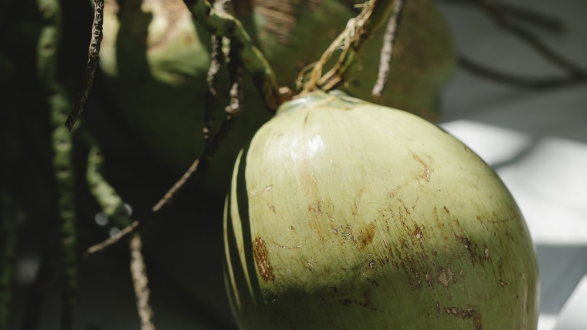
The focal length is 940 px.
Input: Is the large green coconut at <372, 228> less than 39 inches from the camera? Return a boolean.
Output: true
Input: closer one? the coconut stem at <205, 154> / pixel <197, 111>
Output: coconut stem at <205, 154>
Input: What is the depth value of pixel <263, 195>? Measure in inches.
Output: 21.3
